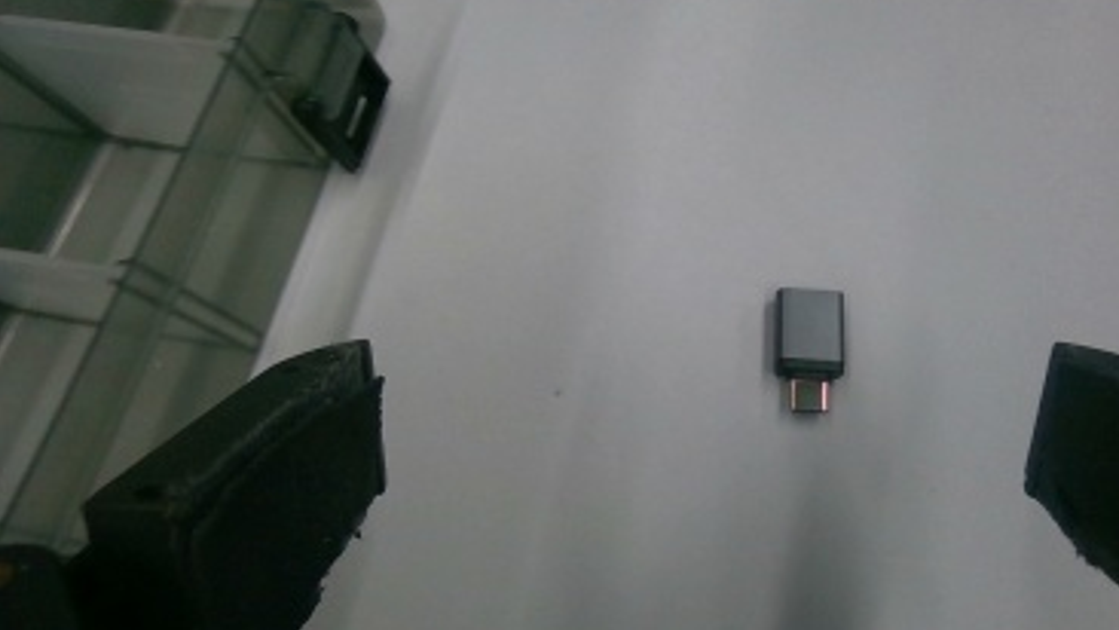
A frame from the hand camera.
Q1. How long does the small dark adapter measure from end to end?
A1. approx. 2.6 cm

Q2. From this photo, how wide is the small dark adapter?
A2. approx. 1.4 cm

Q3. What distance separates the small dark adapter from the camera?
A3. approx. 14.3 cm

